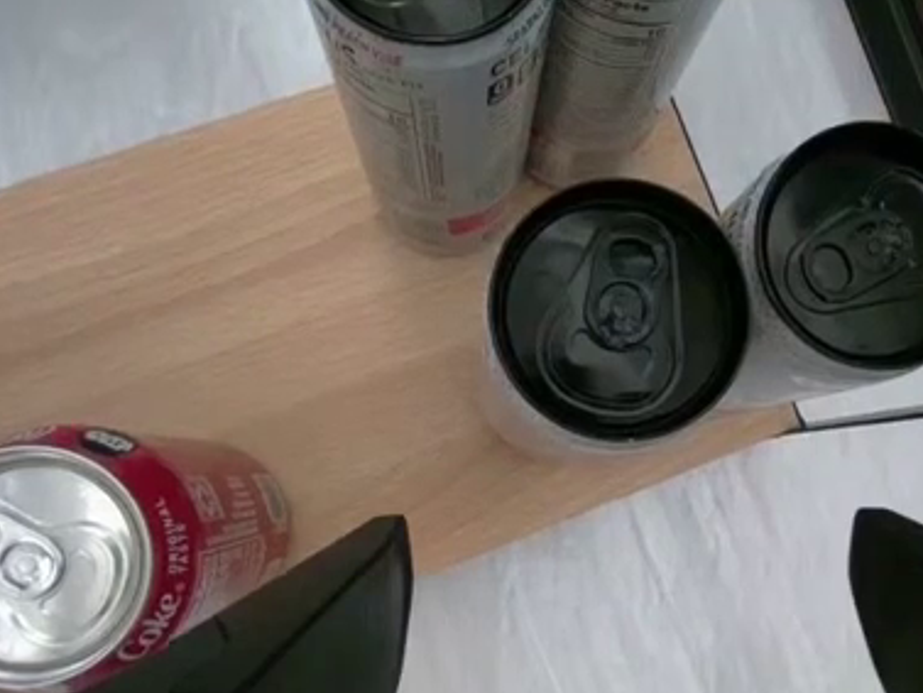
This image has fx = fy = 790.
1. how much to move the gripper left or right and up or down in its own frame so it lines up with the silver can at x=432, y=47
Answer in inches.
Left: 1.5 inches and up: 2.9 inches
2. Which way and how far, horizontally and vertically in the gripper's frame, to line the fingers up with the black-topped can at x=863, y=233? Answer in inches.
Right: 2.1 inches and up: 1.4 inches
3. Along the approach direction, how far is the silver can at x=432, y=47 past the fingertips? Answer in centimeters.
About 9.0 centimeters
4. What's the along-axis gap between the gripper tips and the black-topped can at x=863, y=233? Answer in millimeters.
About 75 millimeters
